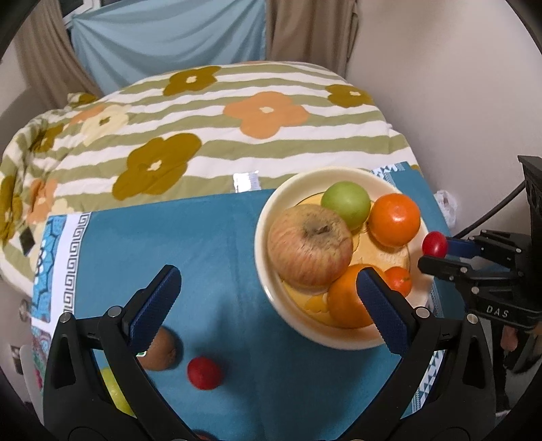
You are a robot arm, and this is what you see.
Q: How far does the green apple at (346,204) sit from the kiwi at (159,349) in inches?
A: 8.4 inches
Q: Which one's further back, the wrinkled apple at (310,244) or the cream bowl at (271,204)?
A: The cream bowl
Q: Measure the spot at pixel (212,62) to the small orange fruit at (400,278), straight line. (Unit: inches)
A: 57.4 inches
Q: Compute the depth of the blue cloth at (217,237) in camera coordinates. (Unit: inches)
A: 8.7 inches
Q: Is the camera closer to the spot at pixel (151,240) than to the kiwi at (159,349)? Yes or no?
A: No
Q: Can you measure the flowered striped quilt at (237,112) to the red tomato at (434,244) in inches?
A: 26.4 inches
